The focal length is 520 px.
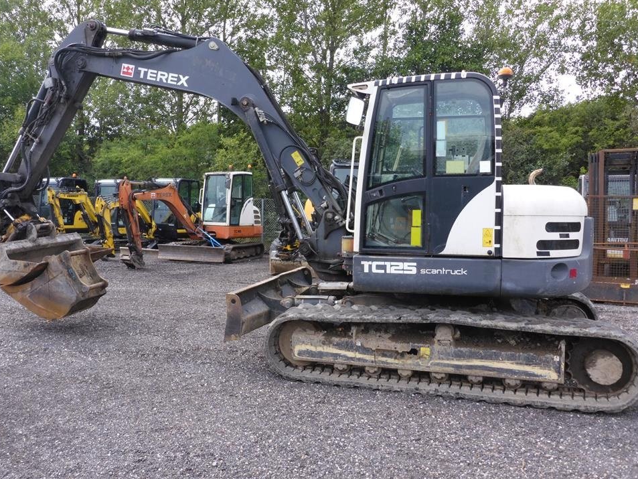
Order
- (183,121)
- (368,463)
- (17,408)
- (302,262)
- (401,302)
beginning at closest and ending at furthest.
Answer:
(368,463) → (17,408) → (401,302) → (302,262) → (183,121)

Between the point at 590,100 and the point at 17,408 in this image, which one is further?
the point at 590,100

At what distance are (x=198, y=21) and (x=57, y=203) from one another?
9.75 metres

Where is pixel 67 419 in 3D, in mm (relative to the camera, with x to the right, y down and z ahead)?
(-1878, 1338, 3899)

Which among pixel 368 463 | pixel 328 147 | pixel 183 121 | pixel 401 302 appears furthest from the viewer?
pixel 183 121

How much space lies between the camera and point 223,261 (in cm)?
1352

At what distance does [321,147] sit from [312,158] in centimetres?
1413

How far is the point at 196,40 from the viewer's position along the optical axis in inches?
248

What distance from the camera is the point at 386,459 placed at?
3.34m

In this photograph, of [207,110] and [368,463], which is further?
[207,110]

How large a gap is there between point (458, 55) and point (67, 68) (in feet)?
44.2

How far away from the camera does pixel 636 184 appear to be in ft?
30.0

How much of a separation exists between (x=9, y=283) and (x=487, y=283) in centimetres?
511

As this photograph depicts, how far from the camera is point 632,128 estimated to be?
19.4m

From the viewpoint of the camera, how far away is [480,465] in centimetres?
327

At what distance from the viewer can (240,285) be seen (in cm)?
996

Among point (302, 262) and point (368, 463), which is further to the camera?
point (302, 262)

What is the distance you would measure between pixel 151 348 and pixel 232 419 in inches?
83.5

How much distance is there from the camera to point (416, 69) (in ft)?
56.9

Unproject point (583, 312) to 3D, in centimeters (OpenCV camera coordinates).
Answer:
(269, 74, 538)

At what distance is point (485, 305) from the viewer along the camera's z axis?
4.84m

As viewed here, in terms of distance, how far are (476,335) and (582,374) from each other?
838mm

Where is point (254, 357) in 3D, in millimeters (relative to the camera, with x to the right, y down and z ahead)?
(-658, 1204, 5365)
